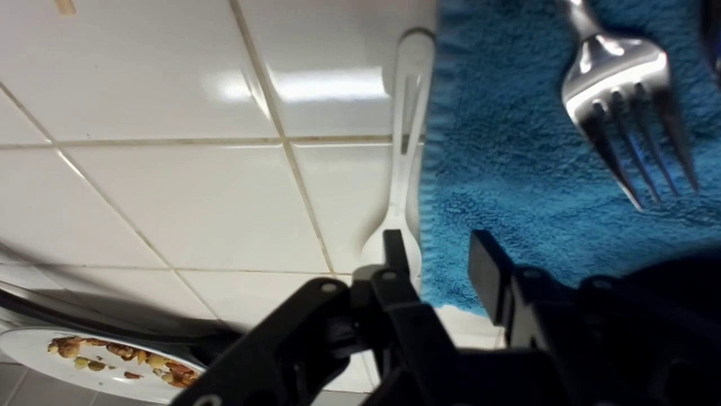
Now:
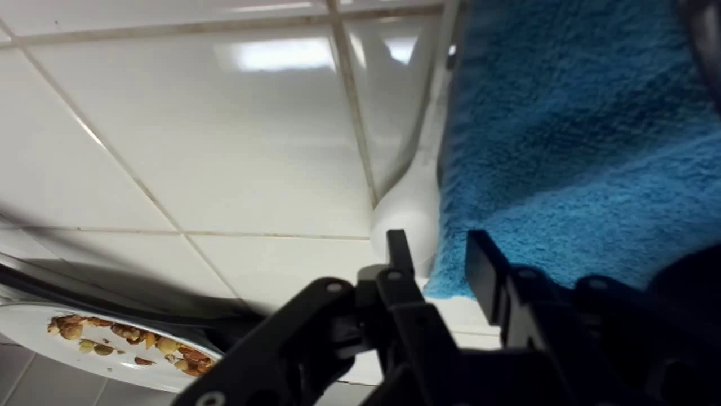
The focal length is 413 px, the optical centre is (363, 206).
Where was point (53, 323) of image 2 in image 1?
[53, 344]
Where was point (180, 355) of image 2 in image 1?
[167, 369]
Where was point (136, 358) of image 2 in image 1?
[126, 373]
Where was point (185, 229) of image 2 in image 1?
[174, 266]
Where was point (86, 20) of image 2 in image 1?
[110, 134]
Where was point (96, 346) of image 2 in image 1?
[89, 363]
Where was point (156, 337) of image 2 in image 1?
[147, 354]
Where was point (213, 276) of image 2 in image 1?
[197, 302]
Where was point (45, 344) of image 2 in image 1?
[43, 362]
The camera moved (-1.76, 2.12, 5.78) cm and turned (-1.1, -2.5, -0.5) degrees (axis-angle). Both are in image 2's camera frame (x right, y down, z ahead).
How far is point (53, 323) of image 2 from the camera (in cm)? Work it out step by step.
Same point in image 1: (53, 344)
Lens distortion: small
With the camera's turn undone = (53, 344) rotated by (1.1, 2.5, 0.5) degrees = (81, 329)
Parallax in x = 81 − 53 = 28 px
Pixels from centre = 81 − 363 = -282 px
Depth = (focal length × move right − pixels from centre × move ahead) ÷ parallax = (413 × (-1.76) − (-282) × 5.78) ÷ 28 = (-726.88 − (-1629.96)) ÷ 28 = 903.08 ÷ 28 = 32.3 cm
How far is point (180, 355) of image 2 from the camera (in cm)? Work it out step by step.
Same point in image 1: (167, 369)
Lens distortion: small
With the camera's turn undone = (167, 369) rotated by (1.1, 2.5, 0.5) degrees = (189, 355)
Parallax in x = 189 − 180 = 9 px, too small to triangulate
Depth ≈ 33.9 cm
